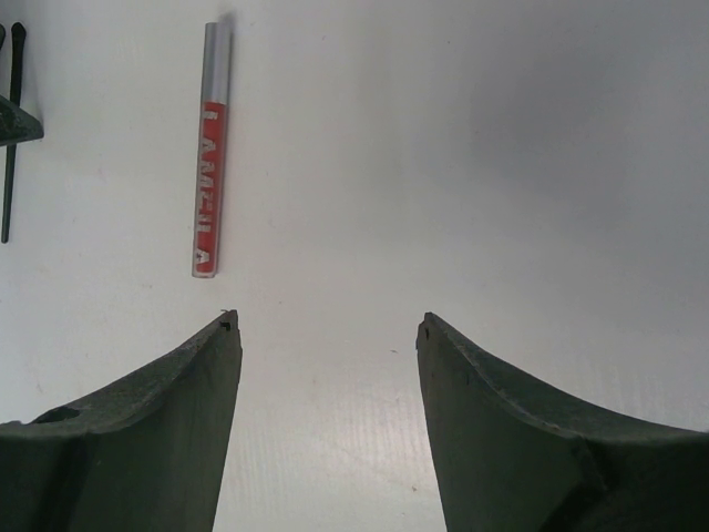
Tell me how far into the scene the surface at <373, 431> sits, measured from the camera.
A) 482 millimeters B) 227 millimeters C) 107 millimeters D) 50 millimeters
B) 227 millimeters

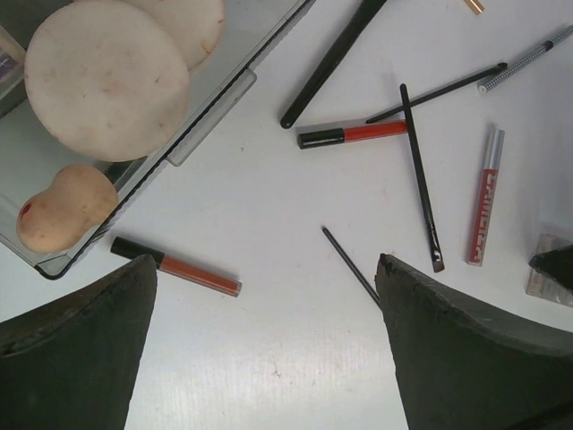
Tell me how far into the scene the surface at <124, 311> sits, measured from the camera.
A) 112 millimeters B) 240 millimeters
A) 112 millimeters

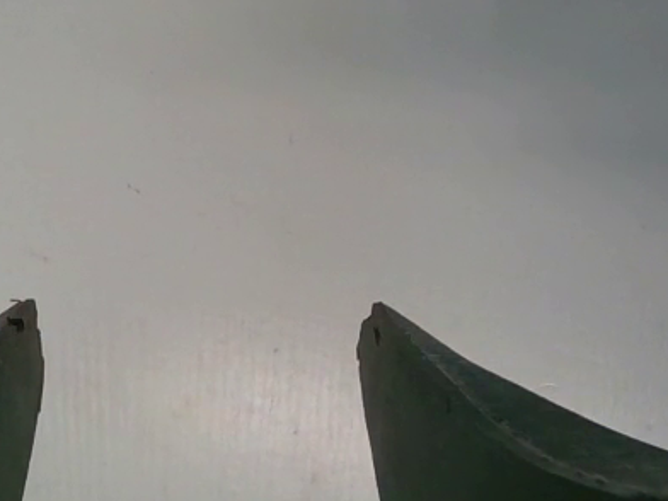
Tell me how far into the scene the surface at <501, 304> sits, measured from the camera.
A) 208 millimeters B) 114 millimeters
A) 208 millimeters

